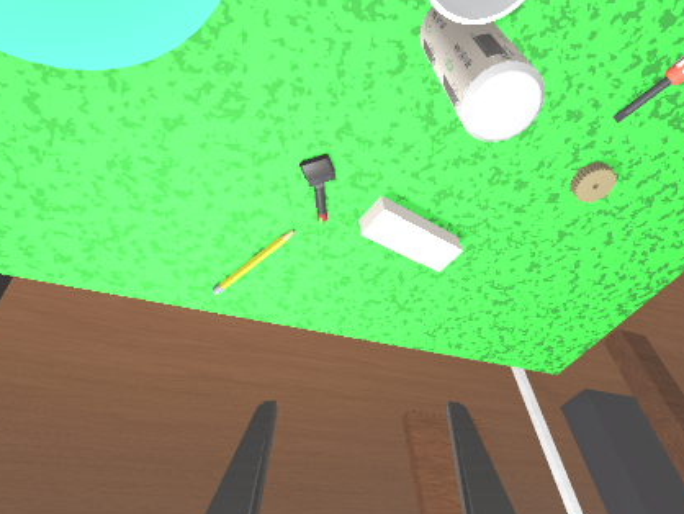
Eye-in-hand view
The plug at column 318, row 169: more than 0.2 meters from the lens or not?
yep

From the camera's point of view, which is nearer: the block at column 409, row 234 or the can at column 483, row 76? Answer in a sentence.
The closer one is the can.

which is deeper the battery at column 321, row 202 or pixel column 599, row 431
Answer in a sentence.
The farther one is pixel column 599, row 431.

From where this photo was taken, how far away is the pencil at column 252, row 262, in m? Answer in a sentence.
The depth is 0.533 meters.

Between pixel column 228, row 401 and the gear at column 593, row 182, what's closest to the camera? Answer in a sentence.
The gear at column 593, row 182 is closer to the camera.

